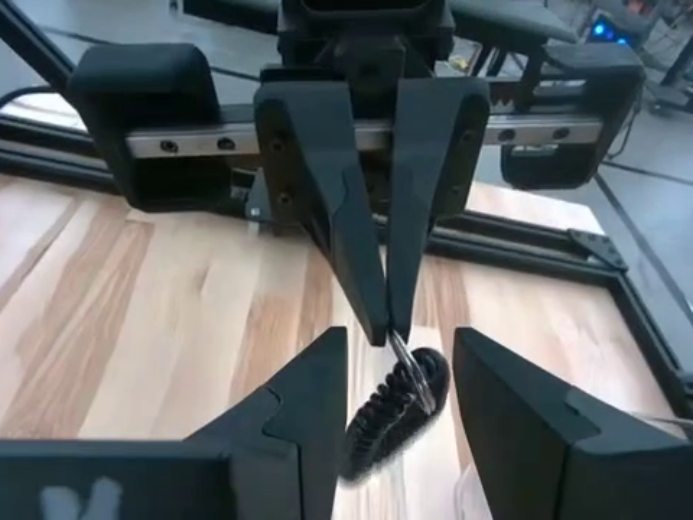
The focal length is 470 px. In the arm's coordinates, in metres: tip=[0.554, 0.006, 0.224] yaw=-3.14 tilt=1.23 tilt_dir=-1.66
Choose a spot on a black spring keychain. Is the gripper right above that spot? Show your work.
Black spring keychain: pixel (404, 405)
Going straight down, the gripper lands at: (366, 409)
Offset right in the image ≈ 0.009 m
Offset up in the image ≈ -0.001 m
Image right, in the arm's axes = (cos(yaw), sin(yaw)) = (cos(-3.14), sin(-3.14)) = (-1.000, -0.002)
Image up, in the arm's axes = (-sin(yaw), cos(yaw)) = (0.002, -1.000)
Move = offset right * image right + offset up * image up = 0.009 * (-1.000, -0.002) + (-0.001) * (0.002, -1.000) = (-0.009, 0.001) m
Goal = tip + move = (0.554, 0.006) + (-0.009, 0.001) = (0.545, 0.007) m
Length of the move = sqrt((-0.009)^2 + 0.001^2) = 0.009 m
Lined up (within 0.02 m)? 0.009 < 0.02, so yes
